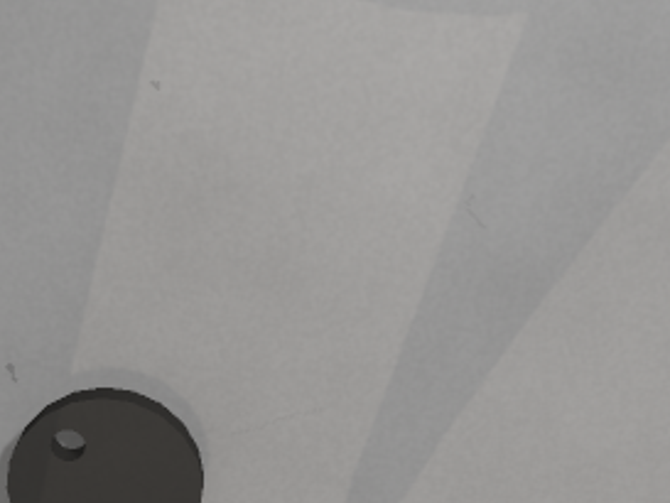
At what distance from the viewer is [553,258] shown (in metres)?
0.120

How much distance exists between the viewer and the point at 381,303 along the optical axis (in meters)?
0.120

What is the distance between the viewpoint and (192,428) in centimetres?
12.2

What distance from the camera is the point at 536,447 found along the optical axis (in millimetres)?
127

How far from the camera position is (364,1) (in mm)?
110

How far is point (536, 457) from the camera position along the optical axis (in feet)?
0.419
